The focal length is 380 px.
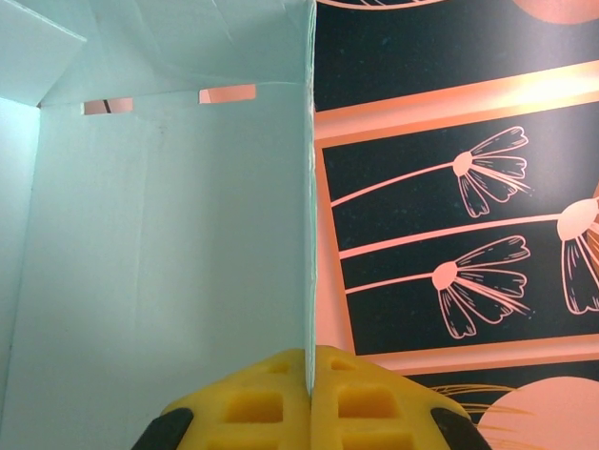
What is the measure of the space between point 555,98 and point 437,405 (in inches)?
18.83

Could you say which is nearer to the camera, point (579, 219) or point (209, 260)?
point (209, 260)

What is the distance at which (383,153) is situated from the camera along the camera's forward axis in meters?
0.458

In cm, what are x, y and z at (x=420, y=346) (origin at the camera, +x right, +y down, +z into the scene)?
(17.5, 17.5, 53.9)

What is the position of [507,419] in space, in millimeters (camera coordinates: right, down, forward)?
(317, 298, 565)

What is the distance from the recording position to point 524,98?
424 millimetres

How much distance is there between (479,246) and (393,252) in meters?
0.109

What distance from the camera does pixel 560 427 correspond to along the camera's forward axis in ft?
1.836

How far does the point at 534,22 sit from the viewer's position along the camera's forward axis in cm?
40.0

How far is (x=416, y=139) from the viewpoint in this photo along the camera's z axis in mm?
449

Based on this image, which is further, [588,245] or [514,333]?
[514,333]

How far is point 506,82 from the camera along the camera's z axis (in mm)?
421

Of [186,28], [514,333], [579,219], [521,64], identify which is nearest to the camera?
[186,28]

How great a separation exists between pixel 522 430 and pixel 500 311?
217 millimetres

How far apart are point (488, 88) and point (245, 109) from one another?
386 millimetres

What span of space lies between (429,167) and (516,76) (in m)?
0.134

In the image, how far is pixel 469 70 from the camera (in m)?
0.421

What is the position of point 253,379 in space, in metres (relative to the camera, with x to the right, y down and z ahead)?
(-0.009, 0.031, 0.074)

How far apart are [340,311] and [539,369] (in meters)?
0.299

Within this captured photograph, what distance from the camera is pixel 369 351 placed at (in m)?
0.549

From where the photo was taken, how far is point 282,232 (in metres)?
0.126

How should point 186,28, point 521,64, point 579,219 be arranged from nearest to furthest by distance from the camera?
point 186,28
point 521,64
point 579,219
